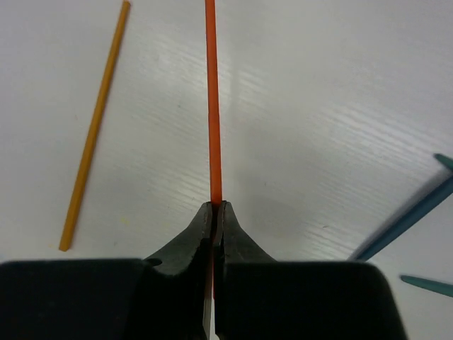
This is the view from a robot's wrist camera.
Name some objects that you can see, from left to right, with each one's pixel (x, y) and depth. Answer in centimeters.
yellow wooden stick: [73, 209]; 20.6 cm
dark blue stick: [358, 256]; 18.8 cm

